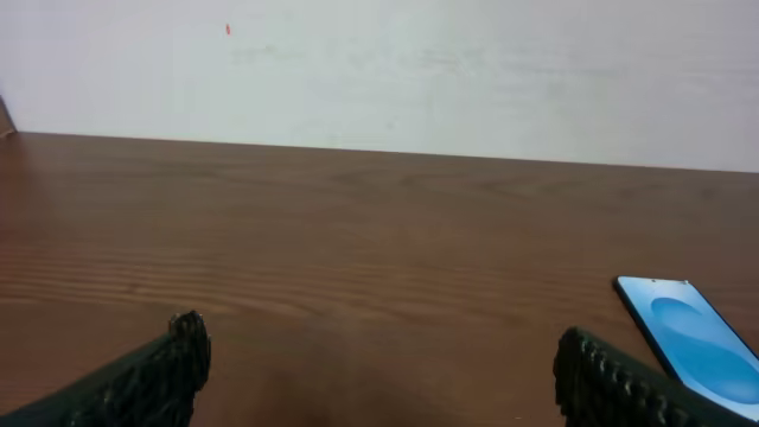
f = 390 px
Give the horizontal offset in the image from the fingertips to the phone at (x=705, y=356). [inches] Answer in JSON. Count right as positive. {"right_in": 10.0}
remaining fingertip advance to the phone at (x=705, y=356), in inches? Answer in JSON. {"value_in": 5.9}
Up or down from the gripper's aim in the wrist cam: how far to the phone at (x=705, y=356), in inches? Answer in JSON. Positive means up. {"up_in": -6.3}
